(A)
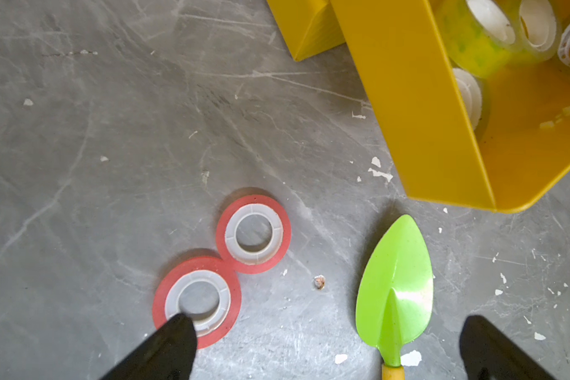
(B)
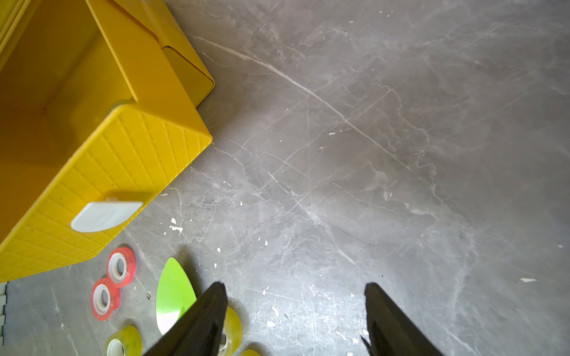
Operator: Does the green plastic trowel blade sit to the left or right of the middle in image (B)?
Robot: left
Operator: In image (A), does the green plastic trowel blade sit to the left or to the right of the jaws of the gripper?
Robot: right
